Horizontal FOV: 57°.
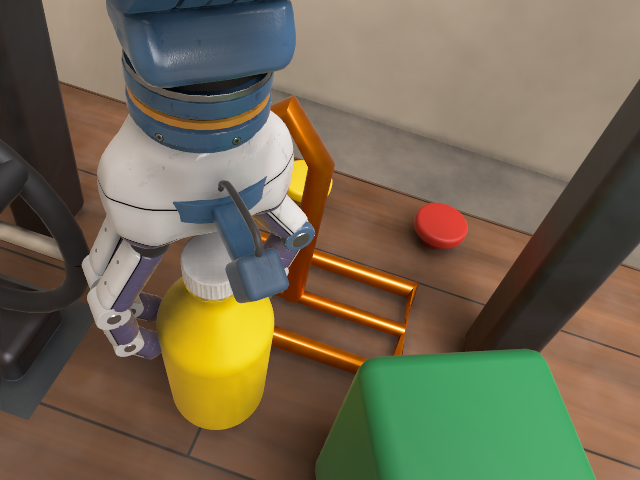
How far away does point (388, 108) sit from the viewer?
2.044m

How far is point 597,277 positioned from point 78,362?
40.7 centimetres

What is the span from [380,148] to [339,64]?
31.3 cm

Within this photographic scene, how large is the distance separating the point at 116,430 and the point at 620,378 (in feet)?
1.520

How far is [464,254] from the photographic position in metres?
0.638

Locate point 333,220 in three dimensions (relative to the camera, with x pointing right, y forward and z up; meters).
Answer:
(0.015, 0.639, 0.021)

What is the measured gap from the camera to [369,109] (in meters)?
2.069

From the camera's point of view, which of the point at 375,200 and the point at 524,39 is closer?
the point at 375,200

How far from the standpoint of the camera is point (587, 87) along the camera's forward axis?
178.9 centimetres

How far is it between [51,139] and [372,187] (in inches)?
13.55

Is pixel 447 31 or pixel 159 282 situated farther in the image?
pixel 447 31

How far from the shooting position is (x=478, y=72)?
1.854 m

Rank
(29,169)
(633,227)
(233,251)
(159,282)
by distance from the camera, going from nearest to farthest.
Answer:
1. (233,251)
2. (29,169)
3. (633,227)
4. (159,282)

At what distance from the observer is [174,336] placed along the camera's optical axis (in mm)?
326

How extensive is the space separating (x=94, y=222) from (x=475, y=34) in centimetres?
149.9

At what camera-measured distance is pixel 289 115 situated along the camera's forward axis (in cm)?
39.4

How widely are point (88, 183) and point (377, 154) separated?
1453 mm

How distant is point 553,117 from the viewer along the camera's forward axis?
1892 mm

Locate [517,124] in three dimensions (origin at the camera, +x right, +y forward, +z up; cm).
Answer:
(65.5, 194.7, 38.3)

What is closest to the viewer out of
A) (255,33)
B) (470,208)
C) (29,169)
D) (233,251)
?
(255,33)

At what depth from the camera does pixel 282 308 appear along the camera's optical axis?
0.556 metres

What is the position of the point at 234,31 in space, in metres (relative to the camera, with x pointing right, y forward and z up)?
(-0.030, 0.206, 0.073)

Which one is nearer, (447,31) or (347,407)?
(347,407)
